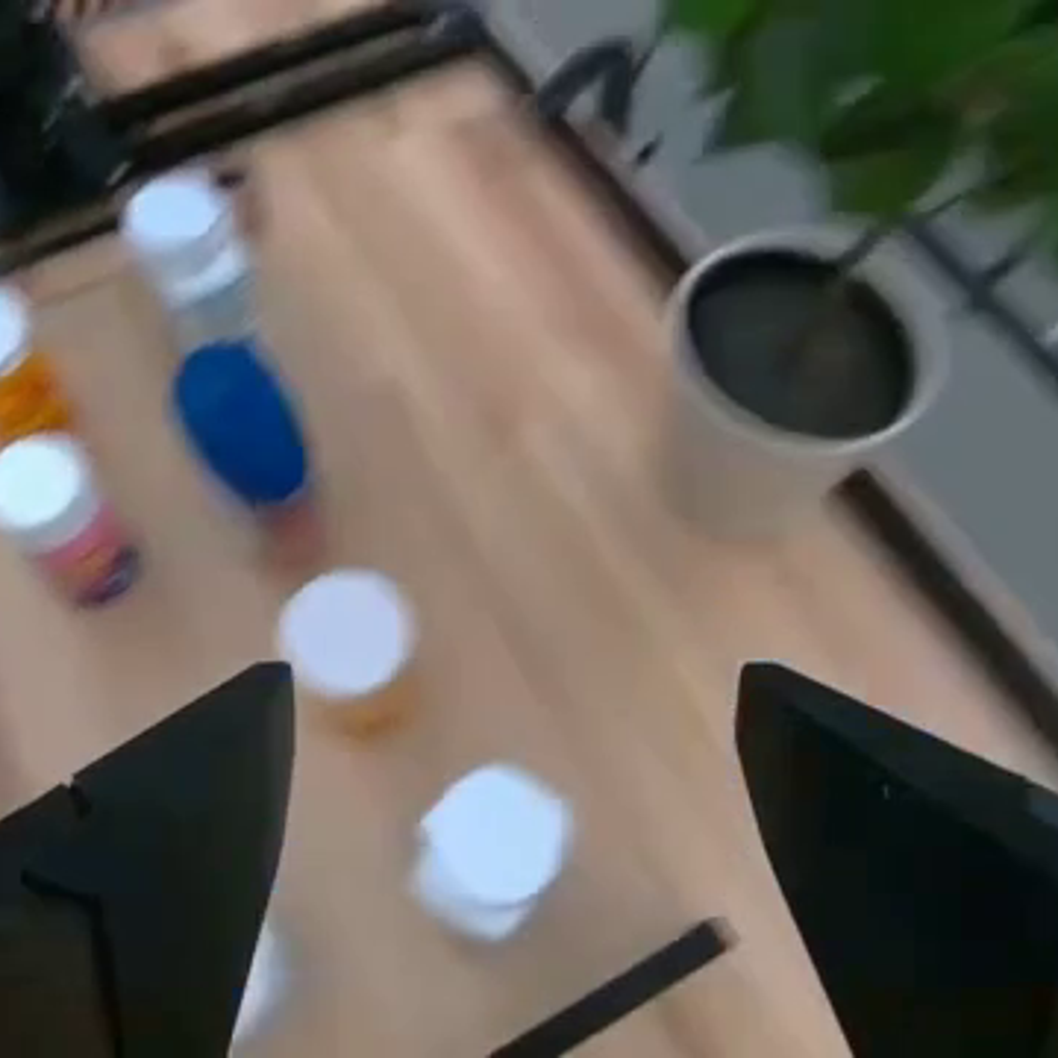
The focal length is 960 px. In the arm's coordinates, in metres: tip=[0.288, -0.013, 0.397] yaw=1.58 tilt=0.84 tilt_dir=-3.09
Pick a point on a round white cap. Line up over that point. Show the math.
Round white cap: at (498, 824)
Spot straight below the gripper: (499, 902)
Error right in the picture ≈ -0.001 m
Error up in the picture ≈ 0.022 m
Picture right, in the arm's axes = (cos(yaw), sin(yaw)) = (cos(1.58), sin(1.58)) = (-0.009, 1.000)
Picture up, in the arm's axes = (-sin(yaw), cos(yaw)) = (-1.000, -0.009)
Move = error right × picture right + error up × picture up = -0.001 × (-0.009, 1.000) + 0.022 × (-1.000, -0.009) = (-0.022, -0.001) m
New position = tip + move = (0.288, -0.013) + (-0.022, -0.001) = (0.266, -0.014) m
Length of the move = √((-0.022)² + (-0.001)²) = 0.022 m
Lined up before the move (within 0.02 m)? 0.022 ≥ 0.02, so no
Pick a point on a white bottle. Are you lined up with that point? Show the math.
White bottle: at (180, 230)
Spot straight below the gripper: (499, 902)
Error right in the picture ≈ -0.123 m
Error up in the picture ≈ 0.257 m
Picture right, in the arm's axes = (cos(yaw), sin(yaw)) = (cos(1.58), sin(1.58)) = (-0.009, 1.000)
Picture up, in the arm's axes = (-sin(yaw), cos(yaw)) = (-1.000, -0.009)
Move = error right × picture right + error up × picture up = -0.123 × (-0.009, 1.000) + 0.257 × (-1.000, -0.009) = (-0.256, -0.125) m
New position = tip + move = (0.288, -0.013) + (-0.256, -0.125) = (0.032, -0.138) m
Length of the move = √((-0.256)² + (-0.125)²) = 0.285 m
Lined up (within 0.02 m)? 0.285 ≥ 0.02, so no
